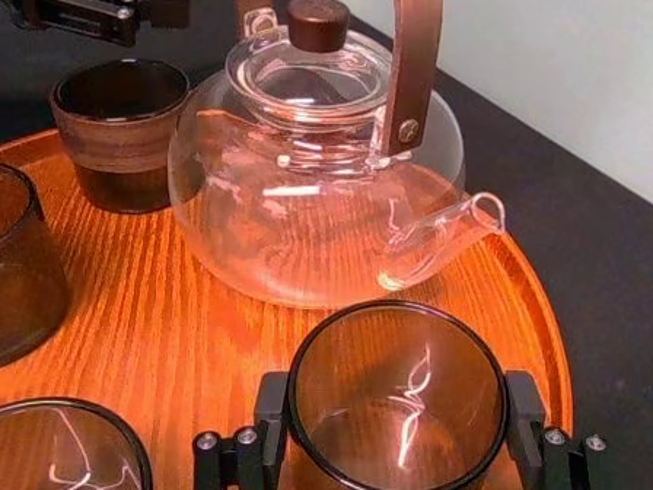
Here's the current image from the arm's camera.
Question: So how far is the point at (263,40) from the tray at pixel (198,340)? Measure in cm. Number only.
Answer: 14.0

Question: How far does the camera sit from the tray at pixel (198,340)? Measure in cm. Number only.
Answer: 26.2

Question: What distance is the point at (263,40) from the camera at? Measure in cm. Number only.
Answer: 26.7

